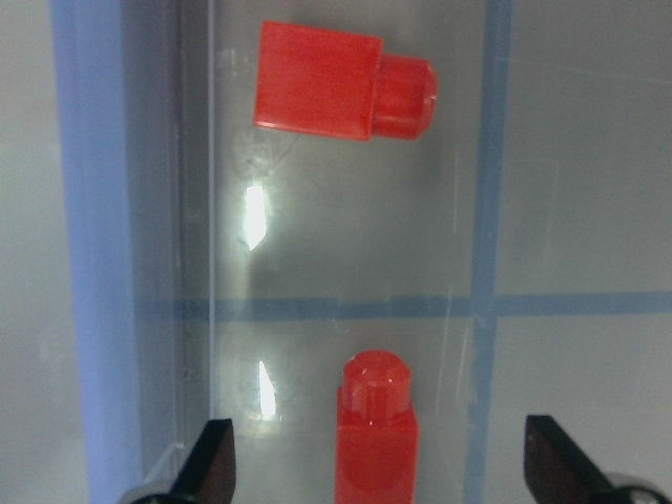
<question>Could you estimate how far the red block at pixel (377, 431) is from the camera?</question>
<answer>7.7 inches.</answer>
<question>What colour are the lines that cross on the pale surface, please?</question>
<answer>The crossing lines are blue.</answer>
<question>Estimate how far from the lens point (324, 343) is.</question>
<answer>Point (324, 343) sits about 8.7 inches away.</answer>
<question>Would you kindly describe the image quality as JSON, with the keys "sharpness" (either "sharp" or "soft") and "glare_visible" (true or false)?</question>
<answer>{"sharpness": "soft", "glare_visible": true}</answer>
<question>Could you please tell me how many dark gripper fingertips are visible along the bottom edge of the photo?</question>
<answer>Two fingertips</answer>
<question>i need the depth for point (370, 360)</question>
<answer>Somewhere near 8.3 inches.</answer>
